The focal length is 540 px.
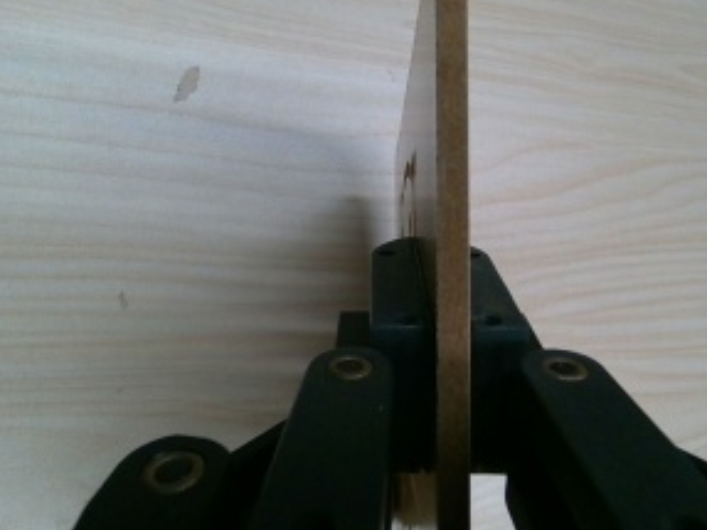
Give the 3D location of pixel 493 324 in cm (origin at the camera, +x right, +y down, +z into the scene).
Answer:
(2.2, 0.9, 8.4)

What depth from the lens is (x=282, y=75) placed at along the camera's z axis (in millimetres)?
214

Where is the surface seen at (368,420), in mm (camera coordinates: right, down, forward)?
(2, 19, 65)

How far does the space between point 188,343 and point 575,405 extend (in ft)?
0.484

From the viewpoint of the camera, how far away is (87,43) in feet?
0.626

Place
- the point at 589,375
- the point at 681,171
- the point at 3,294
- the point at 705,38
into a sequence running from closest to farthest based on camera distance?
the point at 589,375 → the point at 3,294 → the point at 681,171 → the point at 705,38

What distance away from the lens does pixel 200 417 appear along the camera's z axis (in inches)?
7.25

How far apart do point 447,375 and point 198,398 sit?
5.27 inches

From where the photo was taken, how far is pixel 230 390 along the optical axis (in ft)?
0.619

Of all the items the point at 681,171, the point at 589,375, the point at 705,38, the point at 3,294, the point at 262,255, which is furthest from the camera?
the point at 705,38

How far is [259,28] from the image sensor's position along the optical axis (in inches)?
8.41

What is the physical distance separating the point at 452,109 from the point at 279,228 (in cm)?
13.7

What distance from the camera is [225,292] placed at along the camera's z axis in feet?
0.635

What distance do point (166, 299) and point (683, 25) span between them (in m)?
0.328

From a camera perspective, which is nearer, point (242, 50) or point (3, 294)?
point (3, 294)

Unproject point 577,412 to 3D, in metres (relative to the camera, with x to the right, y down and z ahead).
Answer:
(0.027, 0.018, 0.064)

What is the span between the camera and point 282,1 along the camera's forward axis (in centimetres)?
21.9

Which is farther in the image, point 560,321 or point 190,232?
point 560,321

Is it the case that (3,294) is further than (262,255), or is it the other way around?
(262,255)

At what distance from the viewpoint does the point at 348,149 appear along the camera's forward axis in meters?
0.219

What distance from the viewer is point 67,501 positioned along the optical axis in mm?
168

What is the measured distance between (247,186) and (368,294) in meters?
0.062
